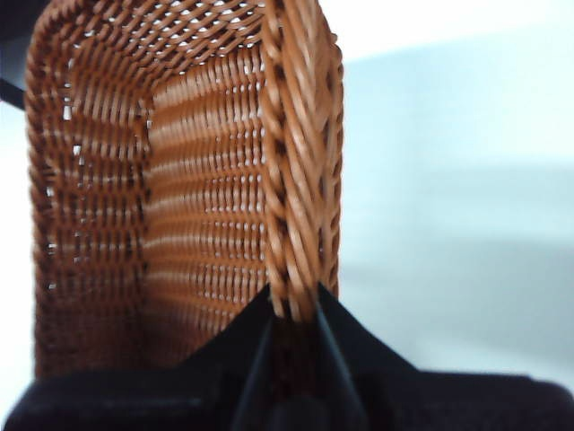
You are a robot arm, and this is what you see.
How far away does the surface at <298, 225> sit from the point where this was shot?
Roughly 0.109 meters.

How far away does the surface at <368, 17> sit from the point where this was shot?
Roughly 0.358 meters.

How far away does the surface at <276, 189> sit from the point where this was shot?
Roughly 0.111 meters.

